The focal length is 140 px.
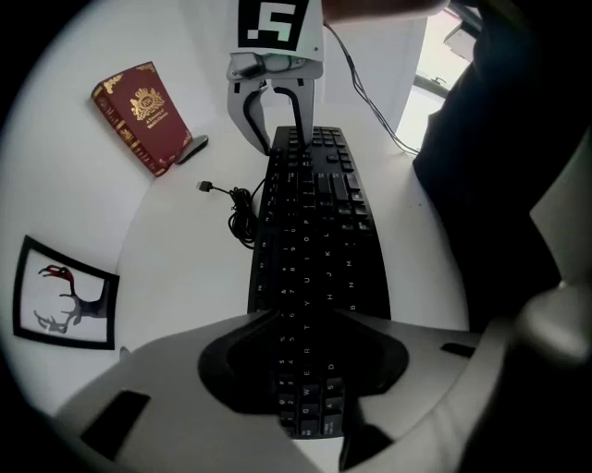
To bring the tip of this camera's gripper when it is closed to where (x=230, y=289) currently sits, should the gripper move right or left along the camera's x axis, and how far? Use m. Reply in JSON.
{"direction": "left", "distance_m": 0.079}

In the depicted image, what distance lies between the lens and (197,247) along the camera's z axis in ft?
0.537

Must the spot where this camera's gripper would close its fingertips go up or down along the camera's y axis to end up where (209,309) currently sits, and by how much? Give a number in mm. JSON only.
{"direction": "down", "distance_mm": 27}

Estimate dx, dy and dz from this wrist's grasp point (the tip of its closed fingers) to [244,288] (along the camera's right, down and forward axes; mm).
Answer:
(-63, 0, 29)

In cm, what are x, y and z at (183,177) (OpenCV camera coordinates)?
(-23.5, -12.7, 23.2)

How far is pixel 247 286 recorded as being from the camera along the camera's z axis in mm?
139

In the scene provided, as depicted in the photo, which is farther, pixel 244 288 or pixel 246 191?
pixel 246 191

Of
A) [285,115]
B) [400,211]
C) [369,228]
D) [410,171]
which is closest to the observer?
[369,228]

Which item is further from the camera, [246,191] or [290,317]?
[246,191]

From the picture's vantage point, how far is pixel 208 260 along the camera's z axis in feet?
0.509

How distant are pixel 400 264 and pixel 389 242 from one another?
2.8 cm

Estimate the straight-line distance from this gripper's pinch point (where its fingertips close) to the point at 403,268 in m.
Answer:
0.116

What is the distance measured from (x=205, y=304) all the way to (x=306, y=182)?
17.6cm

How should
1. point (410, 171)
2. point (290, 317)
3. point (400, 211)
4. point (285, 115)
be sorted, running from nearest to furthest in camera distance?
point (290, 317)
point (400, 211)
point (410, 171)
point (285, 115)

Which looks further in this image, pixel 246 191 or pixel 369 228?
pixel 246 191

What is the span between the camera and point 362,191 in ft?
0.446

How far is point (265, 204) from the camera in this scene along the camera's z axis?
0.435 feet

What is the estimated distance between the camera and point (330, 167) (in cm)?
14.7

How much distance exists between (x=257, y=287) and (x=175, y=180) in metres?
0.310

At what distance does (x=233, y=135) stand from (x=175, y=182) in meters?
0.177

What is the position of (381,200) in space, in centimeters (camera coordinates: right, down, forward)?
(11.7, -5.3, 17.0)

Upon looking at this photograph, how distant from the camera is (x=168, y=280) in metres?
0.148

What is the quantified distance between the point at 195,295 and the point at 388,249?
0.757ft

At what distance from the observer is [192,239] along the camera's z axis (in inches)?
6.65

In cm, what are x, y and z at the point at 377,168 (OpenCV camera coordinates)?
(13.4, -11.5, 19.6)

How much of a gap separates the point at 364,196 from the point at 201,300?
0.709 feet

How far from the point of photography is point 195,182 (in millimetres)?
219
